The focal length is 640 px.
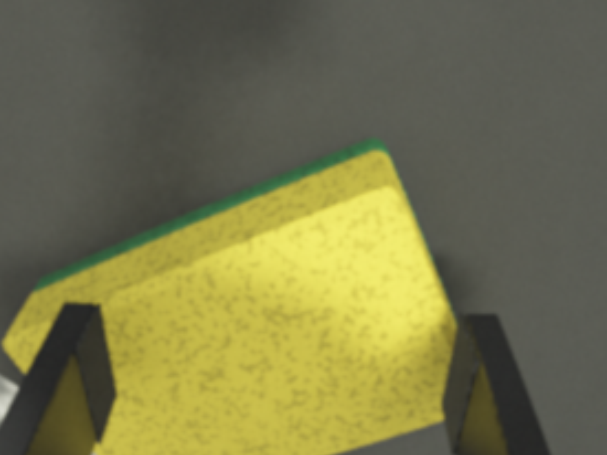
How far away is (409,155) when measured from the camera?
0.433 feet

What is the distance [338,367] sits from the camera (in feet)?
0.411

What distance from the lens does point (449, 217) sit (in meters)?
0.139

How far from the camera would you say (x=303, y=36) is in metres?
0.120

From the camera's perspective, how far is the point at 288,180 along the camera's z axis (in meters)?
0.129

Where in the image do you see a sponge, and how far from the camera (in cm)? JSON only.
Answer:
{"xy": [263, 327], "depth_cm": 12.1}

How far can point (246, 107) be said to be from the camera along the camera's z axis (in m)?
0.127
